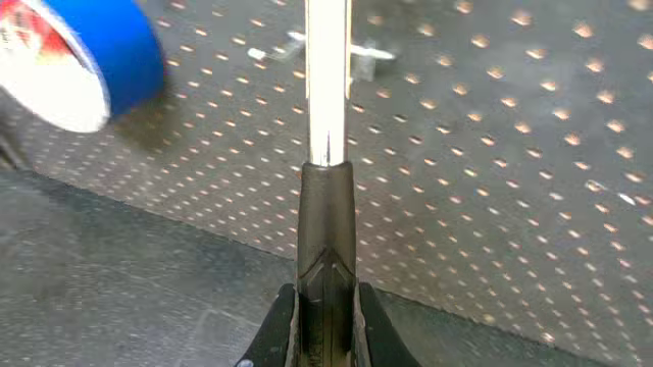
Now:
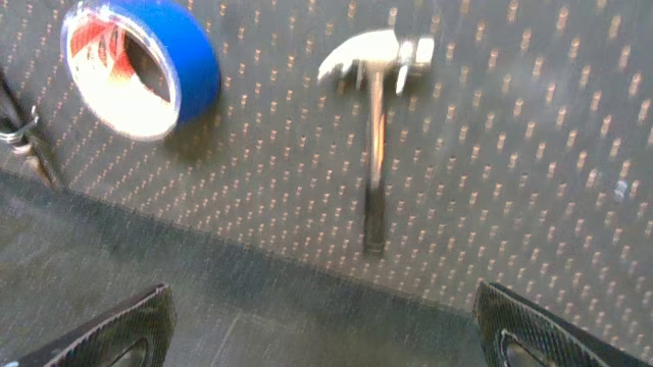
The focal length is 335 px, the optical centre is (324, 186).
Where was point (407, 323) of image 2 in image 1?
hidden
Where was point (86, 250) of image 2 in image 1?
[52, 239]
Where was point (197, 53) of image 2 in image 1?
[127, 35]
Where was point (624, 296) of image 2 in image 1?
[617, 309]
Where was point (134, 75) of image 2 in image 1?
[71, 58]
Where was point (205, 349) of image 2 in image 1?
[171, 346]
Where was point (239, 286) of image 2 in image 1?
[209, 281]
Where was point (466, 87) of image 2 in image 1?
[444, 80]
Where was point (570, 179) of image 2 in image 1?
[565, 190]
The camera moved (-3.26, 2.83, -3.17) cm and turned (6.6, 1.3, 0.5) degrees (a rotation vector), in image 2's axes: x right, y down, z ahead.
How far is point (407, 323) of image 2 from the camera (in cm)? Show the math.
Same point in image 1: hidden, so can't triangulate
Depth ≈ 33.5 cm
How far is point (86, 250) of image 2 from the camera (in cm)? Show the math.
Same point in image 1: (52, 239)
Lens distortion: small
Corrected for the turn = (52, 239) rotated by (-6.6, -1.3, -0.5) degrees = (32, 283)
Parallax in x = 32 − 86 = -54 px
Pixels from centre = 32 − 324 = -292 px
Depth = (focal length × move right − pixels from centre × move ahead) / parallax = (335 × (-3.26) − (-292) × (-3.17)) / (-54) = (-1092.1 − 925.64) / (-54) = -2017.74 / (-54) = 37.4 cm
